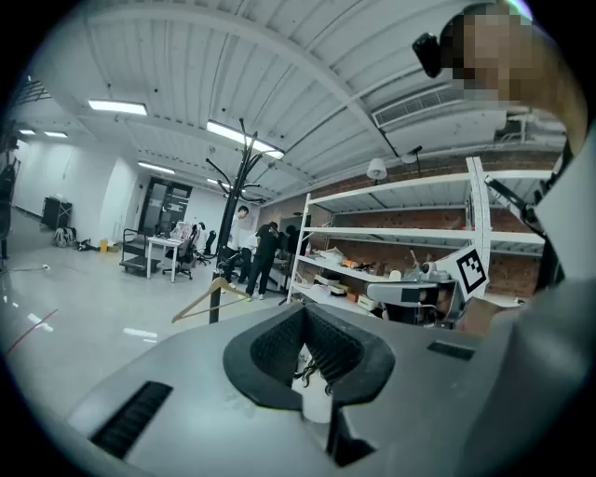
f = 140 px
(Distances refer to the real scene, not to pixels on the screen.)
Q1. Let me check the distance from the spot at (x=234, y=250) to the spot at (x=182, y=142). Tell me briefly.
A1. About 2.73 meters, straight-line.

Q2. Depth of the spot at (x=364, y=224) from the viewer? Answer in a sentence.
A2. The camera is 1.95 meters from the spot at (x=364, y=224).

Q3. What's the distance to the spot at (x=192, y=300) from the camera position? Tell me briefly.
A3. Looks like 1.74 meters.

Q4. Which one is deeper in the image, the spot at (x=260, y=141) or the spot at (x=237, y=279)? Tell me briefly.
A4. Looks like the spot at (x=237, y=279).

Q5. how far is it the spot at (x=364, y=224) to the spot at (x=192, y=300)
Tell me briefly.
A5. 2.86 meters or so.

